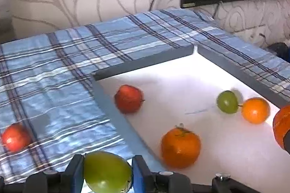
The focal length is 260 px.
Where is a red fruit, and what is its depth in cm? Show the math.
Pixel: (16, 137)
Opposite edges: (9, 125), (23, 149)
Span in the image = √((23 - 9)² + (149 - 125)²) = 28 px
True span ≈ 3.1 cm
Depth = focal length · true span / span in the image = 260 · 3.1 / 28 = 28.8 cm
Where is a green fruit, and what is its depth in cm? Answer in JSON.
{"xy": [107, 173], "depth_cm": 14.3}
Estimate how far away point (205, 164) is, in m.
0.24
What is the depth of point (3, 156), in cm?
27.4
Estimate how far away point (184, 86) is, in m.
0.35
